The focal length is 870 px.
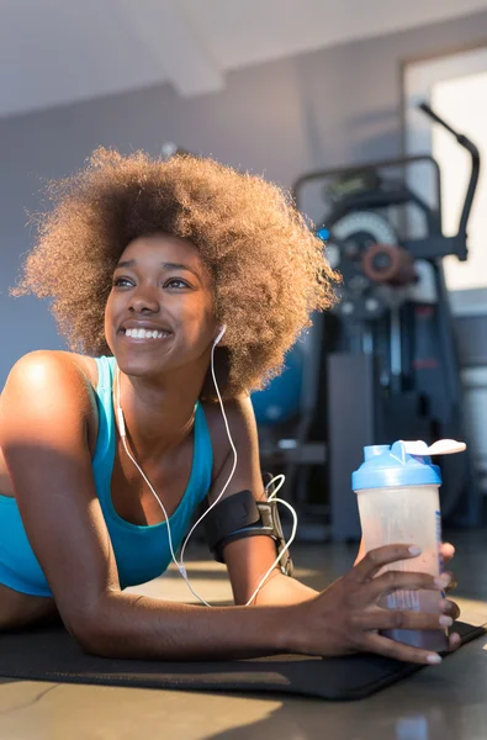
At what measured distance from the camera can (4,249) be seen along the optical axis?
23.9 ft

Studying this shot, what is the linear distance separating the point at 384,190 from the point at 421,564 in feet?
14.1

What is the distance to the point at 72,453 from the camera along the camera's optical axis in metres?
1.30

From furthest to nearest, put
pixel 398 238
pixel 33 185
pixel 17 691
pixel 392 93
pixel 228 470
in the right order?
pixel 33 185 → pixel 392 93 → pixel 398 238 → pixel 228 470 → pixel 17 691

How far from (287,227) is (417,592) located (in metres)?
0.83

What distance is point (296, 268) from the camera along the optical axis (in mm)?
1707

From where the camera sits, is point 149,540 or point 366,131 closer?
point 149,540

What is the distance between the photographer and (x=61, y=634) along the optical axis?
5.36 feet

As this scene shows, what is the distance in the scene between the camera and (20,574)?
5.09 feet

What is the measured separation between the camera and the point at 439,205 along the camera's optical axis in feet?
15.9

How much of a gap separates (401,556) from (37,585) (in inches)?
30.9

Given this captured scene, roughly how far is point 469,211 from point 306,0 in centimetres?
208

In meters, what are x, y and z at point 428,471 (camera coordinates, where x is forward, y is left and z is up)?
(1.16, -0.25, -0.14)

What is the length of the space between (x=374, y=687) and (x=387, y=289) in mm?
4393

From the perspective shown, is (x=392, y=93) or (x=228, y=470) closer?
(x=228, y=470)

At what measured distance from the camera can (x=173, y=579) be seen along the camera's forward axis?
2801mm

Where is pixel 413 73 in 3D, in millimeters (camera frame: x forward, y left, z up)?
(6016, -1172, 2043)

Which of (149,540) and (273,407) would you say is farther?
(273,407)

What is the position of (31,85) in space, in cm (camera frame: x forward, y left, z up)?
(701, 170, 228)

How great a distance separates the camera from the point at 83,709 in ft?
3.56

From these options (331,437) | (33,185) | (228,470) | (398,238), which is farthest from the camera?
(33,185)

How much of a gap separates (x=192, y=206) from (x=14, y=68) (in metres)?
5.81

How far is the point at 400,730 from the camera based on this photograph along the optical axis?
38.0 inches
